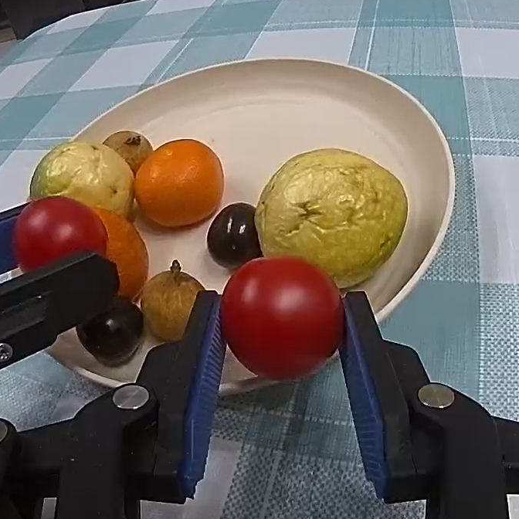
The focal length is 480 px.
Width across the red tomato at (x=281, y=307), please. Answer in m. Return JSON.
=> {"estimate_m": 0.028}
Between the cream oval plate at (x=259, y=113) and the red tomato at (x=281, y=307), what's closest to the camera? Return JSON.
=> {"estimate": "red tomato"}
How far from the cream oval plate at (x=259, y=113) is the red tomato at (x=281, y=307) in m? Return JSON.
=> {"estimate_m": 0.173}
